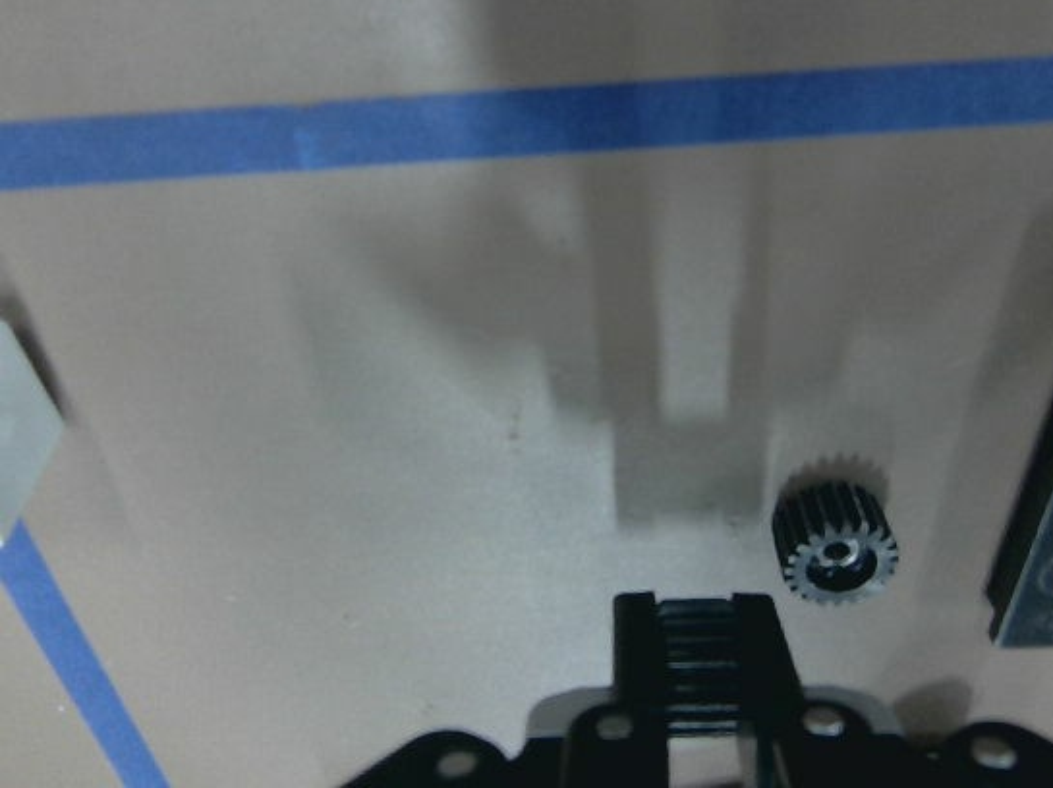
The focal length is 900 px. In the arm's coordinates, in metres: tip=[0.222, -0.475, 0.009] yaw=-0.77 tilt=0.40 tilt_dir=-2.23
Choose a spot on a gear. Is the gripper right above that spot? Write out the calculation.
Gear: pixel (835, 541)
Going straight down, the gripper lands at: (681, 569)
Error right in the picture ≈ 0.027 m
Error up in the picture ≈ 0.015 m
Picture right, in the arm's axes = (cos(yaw), sin(yaw)) = (cos(-0.77), sin(-0.77)) = (0.718, -0.696)
Picture up, in the arm's axes = (-sin(yaw), cos(yaw)) = (0.696, 0.718)
Move = error right × picture right + error up × picture up = 0.027 × (0.718, -0.696) + 0.015 × (0.696, 0.718) = (0.030, -0.008) m
New position = tip + move = (0.222, -0.475) + (0.030, -0.008) = (0.252, -0.483) m
Distance to move = √(0.030² + (-0.008)²) = 0.031 m
Lined up (within 0.02 m)? 0.031 ≥ 0.02, so no
